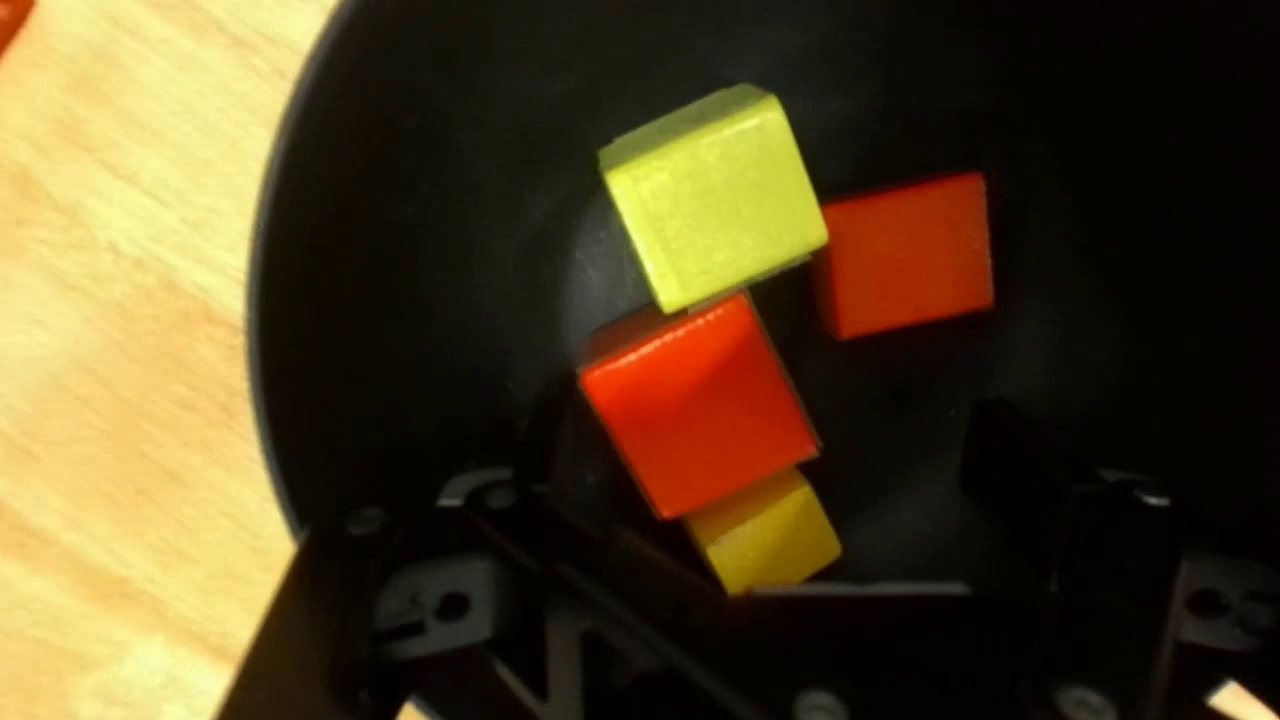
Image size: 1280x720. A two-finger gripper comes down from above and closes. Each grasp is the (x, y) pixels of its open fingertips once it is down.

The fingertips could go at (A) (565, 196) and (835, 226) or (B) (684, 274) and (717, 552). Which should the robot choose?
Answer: A

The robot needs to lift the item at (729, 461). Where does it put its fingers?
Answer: [[566, 256], [853, 242]]

